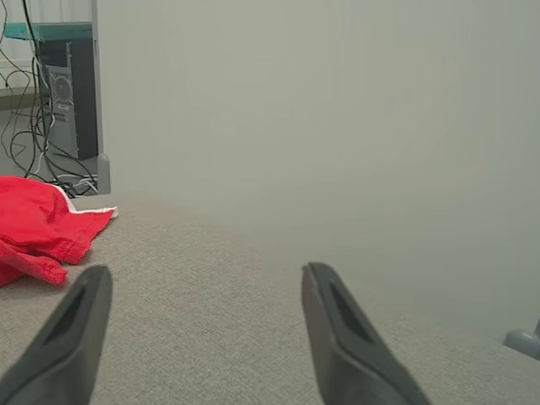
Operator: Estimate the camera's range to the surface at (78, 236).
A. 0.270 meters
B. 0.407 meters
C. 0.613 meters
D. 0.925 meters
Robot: B.
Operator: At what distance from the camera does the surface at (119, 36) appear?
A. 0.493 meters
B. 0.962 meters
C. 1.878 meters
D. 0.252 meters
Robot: B.
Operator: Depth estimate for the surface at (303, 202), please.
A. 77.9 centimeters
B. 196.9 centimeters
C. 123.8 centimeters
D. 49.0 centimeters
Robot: A.
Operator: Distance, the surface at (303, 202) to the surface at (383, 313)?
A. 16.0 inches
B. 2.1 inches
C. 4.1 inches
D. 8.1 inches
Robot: A.
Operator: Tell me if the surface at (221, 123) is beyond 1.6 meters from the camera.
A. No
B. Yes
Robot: A.
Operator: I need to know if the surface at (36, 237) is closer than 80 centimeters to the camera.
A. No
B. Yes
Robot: B.
